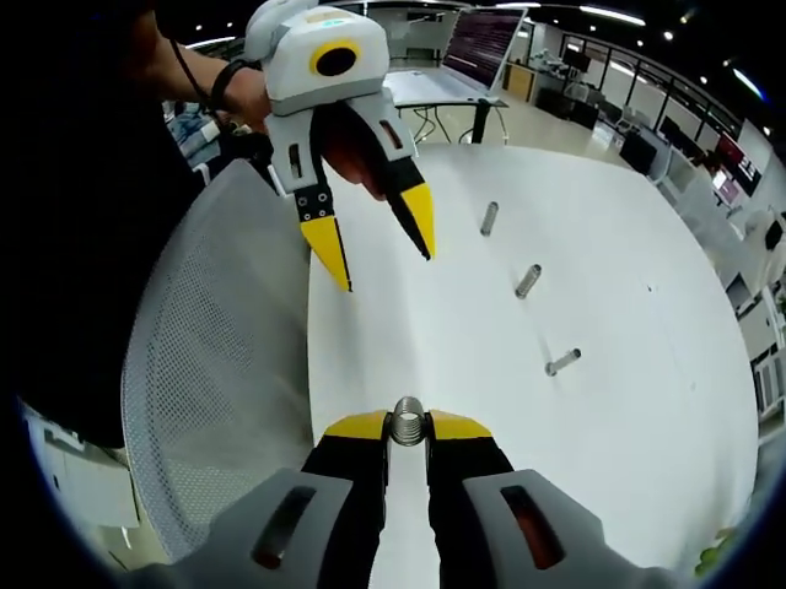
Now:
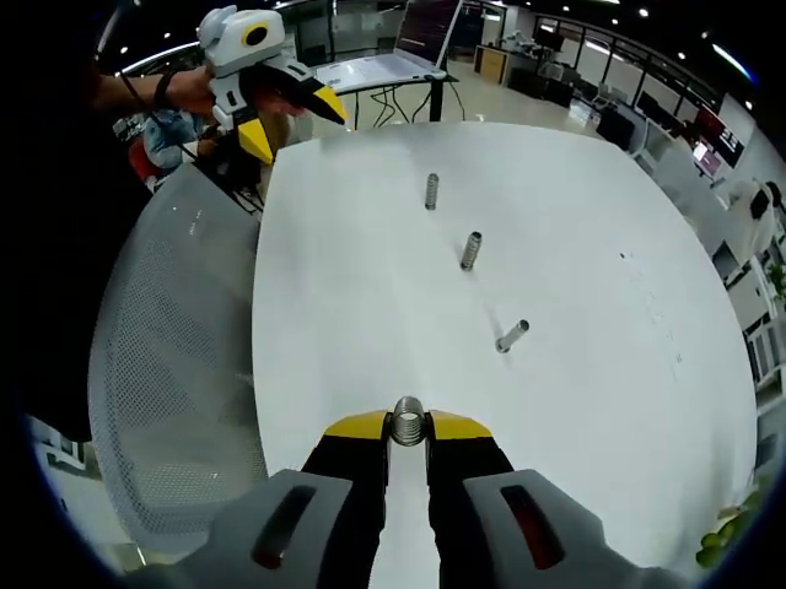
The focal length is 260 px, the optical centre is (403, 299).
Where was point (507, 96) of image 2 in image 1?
[534, 115]
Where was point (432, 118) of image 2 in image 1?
[475, 139]
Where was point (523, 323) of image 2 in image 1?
[576, 351]
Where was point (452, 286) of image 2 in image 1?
[507, 313]
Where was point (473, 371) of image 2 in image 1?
[526, 393]
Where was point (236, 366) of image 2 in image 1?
[282, 376]
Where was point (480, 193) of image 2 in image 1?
[529, 222]
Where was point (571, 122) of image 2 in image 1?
[594, 143]
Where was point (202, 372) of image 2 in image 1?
[248, 381]
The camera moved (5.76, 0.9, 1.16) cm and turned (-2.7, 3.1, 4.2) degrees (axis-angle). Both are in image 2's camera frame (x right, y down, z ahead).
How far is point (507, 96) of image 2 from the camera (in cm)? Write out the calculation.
Same point in image 1: (534, 115)
Lens distortion: too large to triangulate
Depth by eye ≈ 293.3 cm
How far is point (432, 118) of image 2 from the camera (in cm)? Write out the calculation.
Same point in image 1: (475, 139)
Lens distortion: too large to triangulate
Depth by eye ≈ 63.9 cm
